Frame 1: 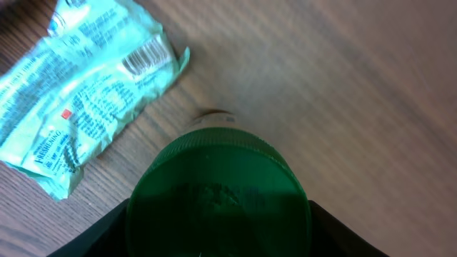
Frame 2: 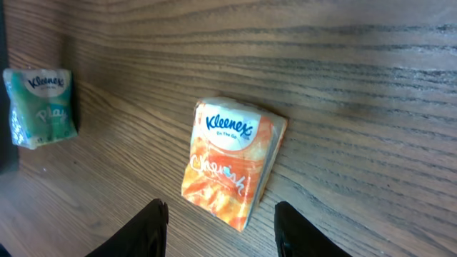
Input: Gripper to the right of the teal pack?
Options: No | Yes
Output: Yes
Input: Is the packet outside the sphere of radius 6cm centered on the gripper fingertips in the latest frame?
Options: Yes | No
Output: No
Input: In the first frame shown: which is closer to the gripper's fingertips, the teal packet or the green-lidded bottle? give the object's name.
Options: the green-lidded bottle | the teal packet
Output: the green-lidded bottle
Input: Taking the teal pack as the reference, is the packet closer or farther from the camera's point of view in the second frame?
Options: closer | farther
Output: closer
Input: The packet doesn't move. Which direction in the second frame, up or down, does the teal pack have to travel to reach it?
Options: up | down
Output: down
